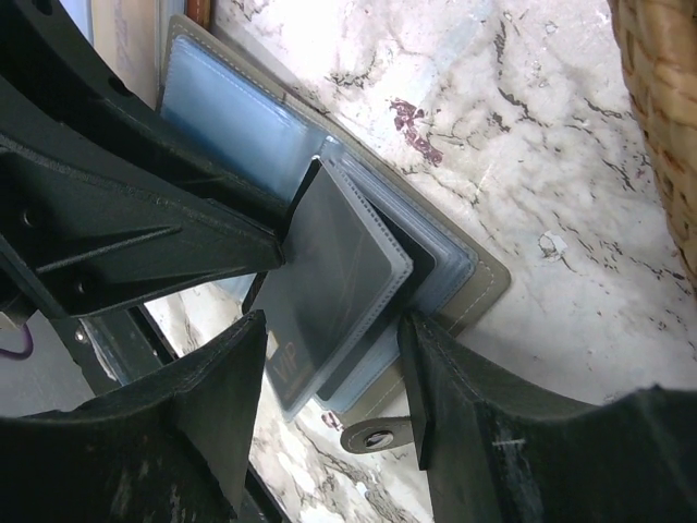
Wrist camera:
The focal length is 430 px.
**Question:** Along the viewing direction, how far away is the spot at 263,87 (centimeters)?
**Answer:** 15.5 cm

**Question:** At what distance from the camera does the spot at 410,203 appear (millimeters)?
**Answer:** 144 mm

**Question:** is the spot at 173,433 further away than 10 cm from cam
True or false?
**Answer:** false

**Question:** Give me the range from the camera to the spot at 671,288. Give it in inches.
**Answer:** 4.3 in

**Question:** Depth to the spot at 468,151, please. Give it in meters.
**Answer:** 0.130 m

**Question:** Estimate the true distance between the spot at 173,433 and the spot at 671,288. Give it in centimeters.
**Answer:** 12.2 cm

